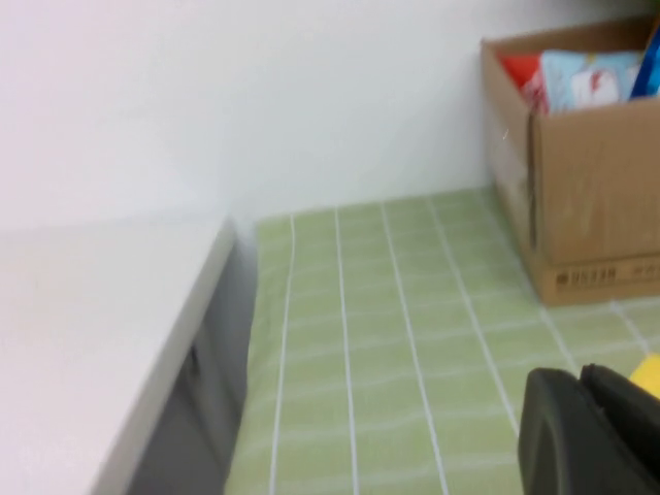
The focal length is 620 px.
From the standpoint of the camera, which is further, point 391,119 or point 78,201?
point 78,201

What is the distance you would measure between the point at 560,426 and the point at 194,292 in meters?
0.493

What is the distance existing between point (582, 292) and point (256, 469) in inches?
10.20

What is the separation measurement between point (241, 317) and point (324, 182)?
19.2 centimetres

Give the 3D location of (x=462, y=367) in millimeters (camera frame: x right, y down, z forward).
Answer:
(92, 76, 422)

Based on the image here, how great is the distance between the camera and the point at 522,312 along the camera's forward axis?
0.462 metres

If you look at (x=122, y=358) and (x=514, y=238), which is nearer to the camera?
(x=122, y=358)

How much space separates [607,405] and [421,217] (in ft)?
1.741

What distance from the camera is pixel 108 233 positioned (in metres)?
0.685

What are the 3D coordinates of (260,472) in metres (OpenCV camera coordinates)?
(-0.039, 0.129, 0.372)

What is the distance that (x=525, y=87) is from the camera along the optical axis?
47.9cm

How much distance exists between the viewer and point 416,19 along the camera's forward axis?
56.2cm

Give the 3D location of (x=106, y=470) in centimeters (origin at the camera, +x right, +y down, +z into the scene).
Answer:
(-13.6, 13.3, 38.9)

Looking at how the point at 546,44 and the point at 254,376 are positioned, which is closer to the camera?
the point at 254,376

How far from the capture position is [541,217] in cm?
41.7

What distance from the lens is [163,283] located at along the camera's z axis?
22.47 inches

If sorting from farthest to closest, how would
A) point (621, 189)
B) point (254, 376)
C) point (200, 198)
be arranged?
point (200, 198)
point (254, 376)
point (621, 189)

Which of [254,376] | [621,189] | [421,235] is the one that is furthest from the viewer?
[421,235]

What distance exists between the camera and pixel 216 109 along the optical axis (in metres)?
0.620

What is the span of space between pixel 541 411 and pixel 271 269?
498mm

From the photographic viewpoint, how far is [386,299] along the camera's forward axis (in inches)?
19.88

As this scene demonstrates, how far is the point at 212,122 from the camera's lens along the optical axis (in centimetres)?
62.6

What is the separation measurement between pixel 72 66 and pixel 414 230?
36.6 cm
